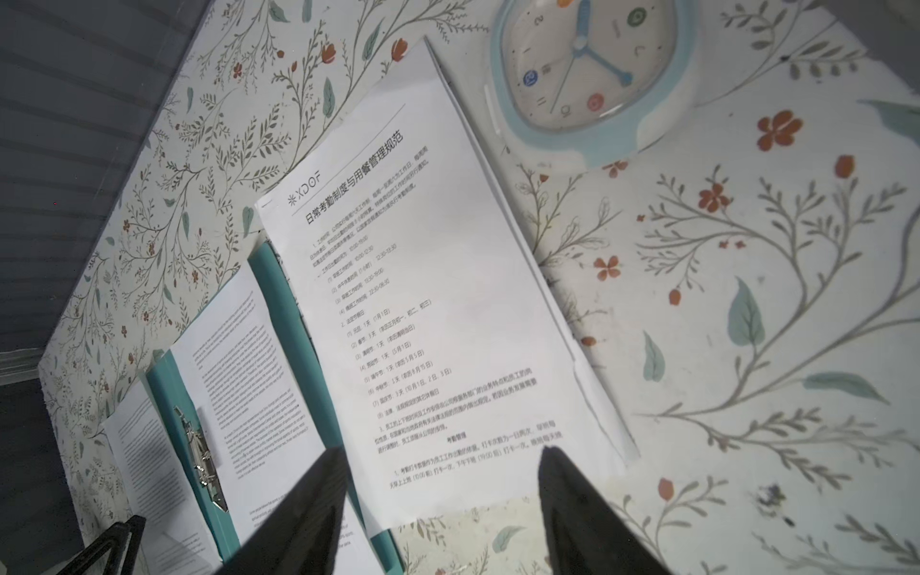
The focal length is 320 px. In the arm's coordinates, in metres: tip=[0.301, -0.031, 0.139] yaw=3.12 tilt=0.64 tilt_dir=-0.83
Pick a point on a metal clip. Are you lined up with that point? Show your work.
Metal clip: pixel (202, 462)
Where the gripper would land if lowered vertically: (530, 359)
Gap right in the picture ≈ -0.368 m
Gap up in the picture ≈ -0.150 m
Picture right, in the arm's axes = (cos(yaw), sin(yaw)) = (cos(3.12), sin(3.12)) = (-1.000, 0.022)
Picture up, in the arm's axes = (-sin(yaw), cos(yaw)) = (-0.022, -1.000)
Move = gap right · picture right + gap up · picture up = -0.368 · (-1.000, 0.022) + (-0.150) · (-0.022, -1.000) = (0.371, 0.142) m
Goal = tip + move = (0.301, -0.031) + (0.371, 0.142) = (0.672, 0.111) m
Length of the move = √(0.371² + 0.142²) = 0.397 m
Lined up (within 0.02 m)? 0.397 ≥ 0.02, so no
